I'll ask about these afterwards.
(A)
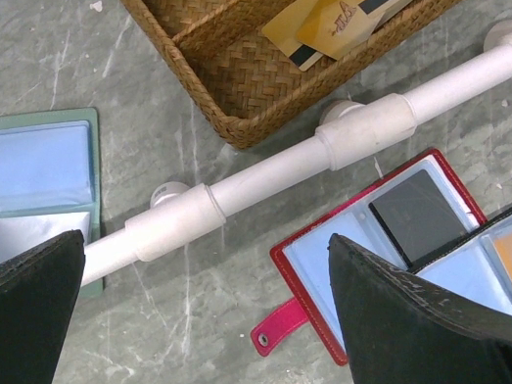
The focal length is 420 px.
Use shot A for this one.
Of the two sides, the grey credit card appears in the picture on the right.
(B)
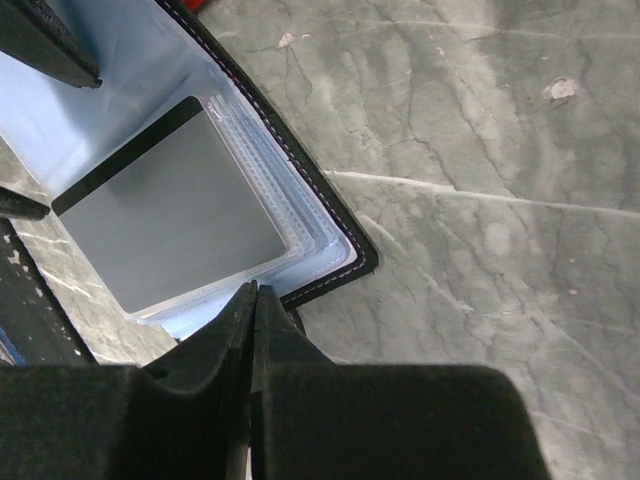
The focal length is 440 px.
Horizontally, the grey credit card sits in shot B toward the left.
